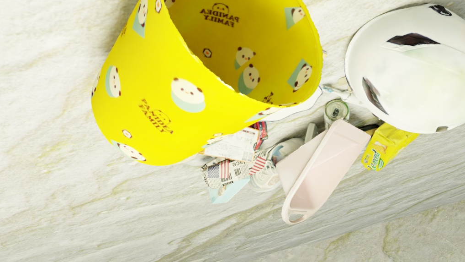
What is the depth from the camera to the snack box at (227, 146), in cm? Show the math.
Edges: (203, 151), (255, 151)
True size parallel to the image plane ≈ 10.7 cm
Size in pixels = 255 - 203 = 52 px
Focal length ≈ 420 px
Depth = focal length × true size / size in pixels = 420 × 10.7 / 52 = 86.4 cm
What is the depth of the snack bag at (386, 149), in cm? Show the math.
Edges: (365, 167), (405, 131)
True size parallel to the image plane ≈ 14.9 cm
Size in pixels = √((405 - 365)² + (167 - 131)²) = 54 px
Depth = focal length × true size / size in pixels = 420 × 14.9 / 54 = 115.9 cm
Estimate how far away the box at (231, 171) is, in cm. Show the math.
Edges: (204, 179), (265, 158)
True size parallel to the image plane ≈ 16.2 cm
Size in pixels = √((265 - 204)² + (179 - 158)²) = 65 px
Depth = focal length × true size / size in pixels = 420 × 16.2 / 65 = 104.7 cm
